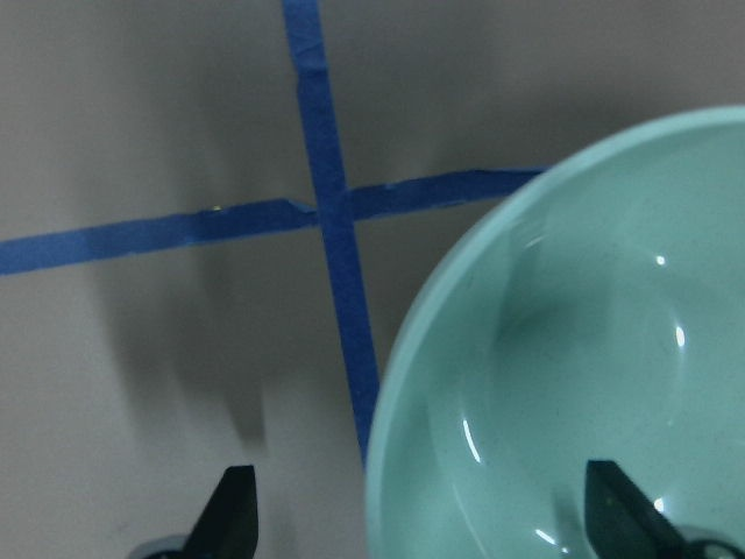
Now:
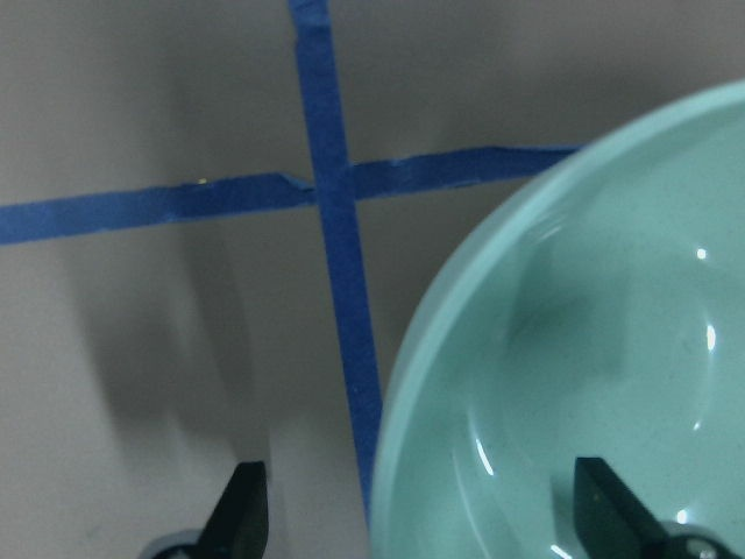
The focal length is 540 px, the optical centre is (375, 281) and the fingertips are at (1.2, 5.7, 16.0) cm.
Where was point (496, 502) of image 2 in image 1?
[488, 494]
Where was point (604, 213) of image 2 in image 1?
[581, 223]
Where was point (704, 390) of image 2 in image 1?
[679, 388]
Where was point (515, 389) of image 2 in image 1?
[504, 389]
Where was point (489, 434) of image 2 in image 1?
[481, 432]
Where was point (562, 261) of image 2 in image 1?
[543, 269]
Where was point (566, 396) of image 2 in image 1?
[552, 395]
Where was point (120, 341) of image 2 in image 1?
[145, 351]
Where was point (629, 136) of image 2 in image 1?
[600, 156]
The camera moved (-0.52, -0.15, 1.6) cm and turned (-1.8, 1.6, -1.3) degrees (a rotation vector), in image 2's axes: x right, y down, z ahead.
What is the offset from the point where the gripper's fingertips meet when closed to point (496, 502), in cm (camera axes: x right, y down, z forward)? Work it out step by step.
Same point in image 1: (488, 494)
Lens distortion: small
Corrected for the turn = (488, 494) rotated by (1.8, -1.6, 1.3) degrees = (467, 476)
Shift in x = 467 − 496 = -29 px
Pixels from centre = 467 − 375 = 92 px
Depth = (focal length × move right − pixels from centre × move ahead) / shift = (540 × (-0.52) − 92 × 1.6) / (-29) = (-280.8 − 147.2) / (-29) = -428 / (-29) = 14.8 cm
Right of the camera = (x − centre x) × depth / focal length = (496 − 375) × 14.8 / 540 = 3.3 cm
Down from the camera = (y − centre y) × depth / focal length = (502 − 281) × 14.8 / 540 = 6.1 cm
From the fingertips = (right, down, depth) − fingertips = (3.3, 6.1, 14.8) − (1.2, 5.7, 16.0) = (2.1, 0.4, -1.2) cm
Between the fingers? maybe
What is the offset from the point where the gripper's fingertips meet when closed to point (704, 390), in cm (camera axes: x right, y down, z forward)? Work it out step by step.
Same point in image 1: (679, 388)
Lens distortion: small
Corrected for the turn = (679, 388) rotated by (1.8, -1.6, 1.3) degrees = (656, 376)
Shift in x = 656 − 704 = -48 px
Pixels from centre = 656 − 375 = 281 px
Depth = (focal length × move right − pixels from centre × move ahead) / shift = (540 × (-0.52) − 281 × 1.6) / (-48) = (-280.8 − 449.6) / (-48) = -730.4 / (-48) = 15.2 cm
Right of the camera = (x − centre x) × depth / focal length = (704 − 375) × 15.2 / 540 = 9.3 cm
Down from the camera = (y − centre y) × depth / focal length = (390 − 281) × 15.2 / 540 = 3.1 cm
From the fingertips = (right, down, depth) − fingertips = (9.3, 3.1, 15.2) − (1.2, 5.7, 16.0) = (8.1, -2.6, -0.8) cm
Between the fingers? no
